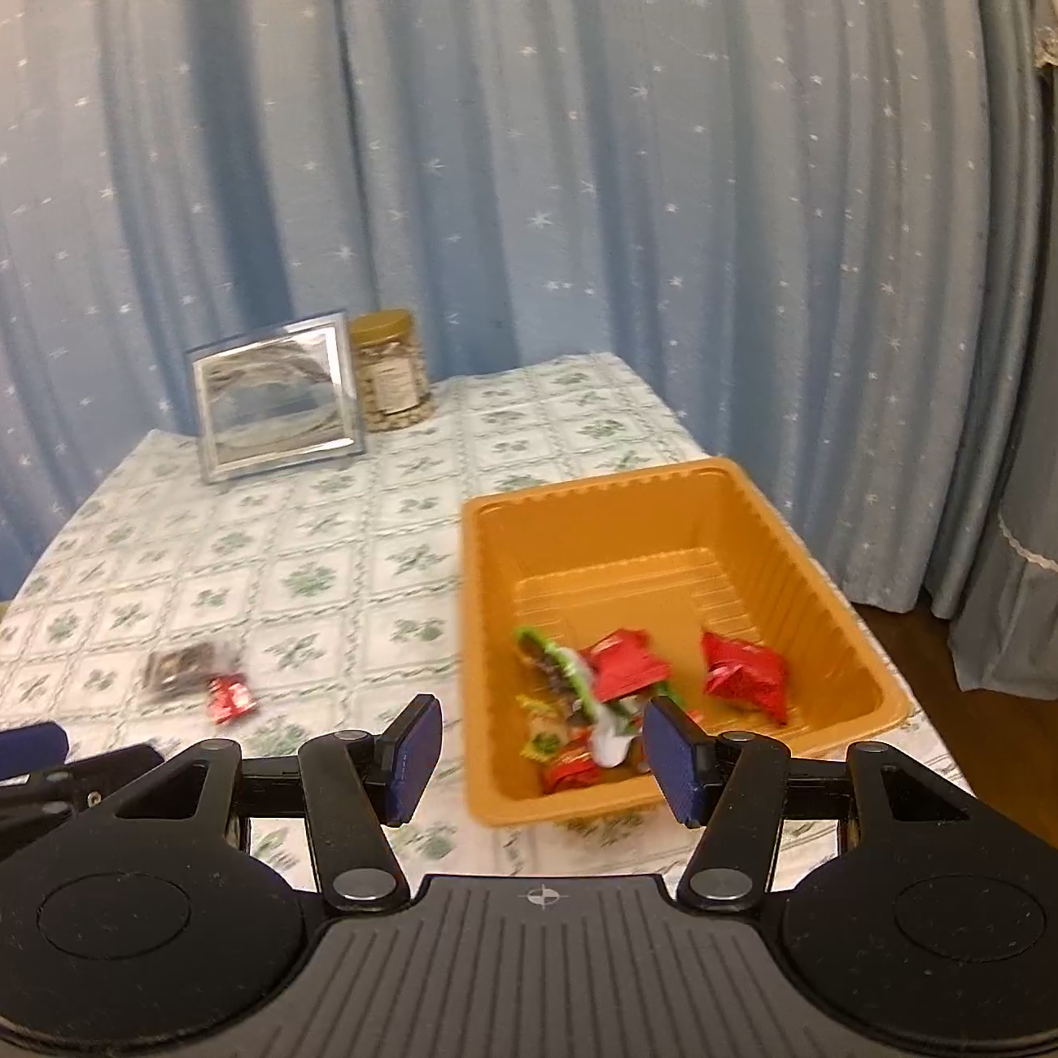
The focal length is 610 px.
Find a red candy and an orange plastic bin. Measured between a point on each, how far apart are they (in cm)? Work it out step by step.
Red candy: pixel (749, 674), depth ≈ 32.4 cm
Orange plastic bin: pixel (681, 548), depth ≈ 47.3 cm
Gap in the image plane ≈ 7.4 cm
Depth gap = 47.3 − 32.4 = 14.9 cm
Total distance = √(gap in the image plane² + depth gap²) = √(7.4² + 14.9²) = 16.6 cm
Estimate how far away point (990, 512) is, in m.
1.098
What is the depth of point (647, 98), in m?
0.720
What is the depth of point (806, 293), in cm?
83.4
